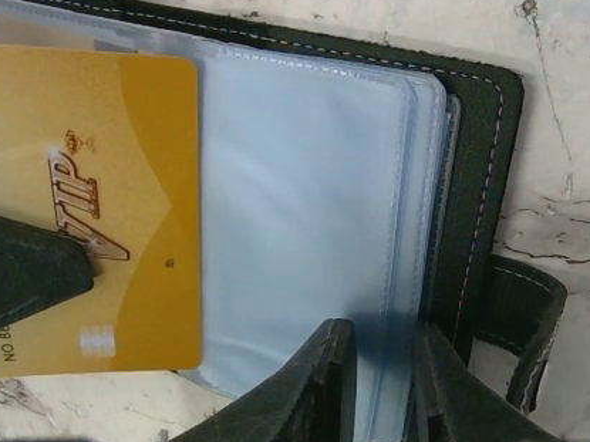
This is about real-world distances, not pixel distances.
1. How far is it from the spot at (323, 341) over to the spot at (346, 181)?
The 3D distance between the spot at (323, 341) and the spot at (346, 181) comes to 0.036m.
2. Estimate the camera's range to the spot at (43, 152).
The distance between the camera and the spot at (43, 152) comes out to 0.155m.
3. How far apart, point to point, are the spot at (43, 152) and the spot at (330, 90)?
Measured in 3D, the distance from the spot at (43, 152) to the spot at (330, 90) is 0.069m.
4. Let me know whether the spot at (195, 179) is farther from the camera than 0.08m.
Yes
